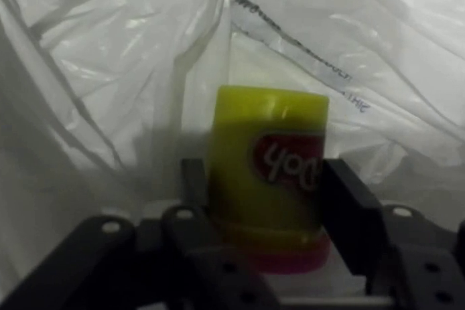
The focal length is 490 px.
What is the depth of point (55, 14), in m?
0.177
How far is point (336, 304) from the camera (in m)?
0.096
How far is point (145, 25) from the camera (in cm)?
17.9
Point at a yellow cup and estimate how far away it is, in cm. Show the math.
Location: (260, 179)
Opposite edges: (266, 88), (269, 274)
Size in the image = √((269 − 266)² + (274 − 88)²) = 186 px
Real size ≈ 6.0 cm
Depth = focal length × real size / size in the image = 490 × 6.0 / 186 = 15.8 cm
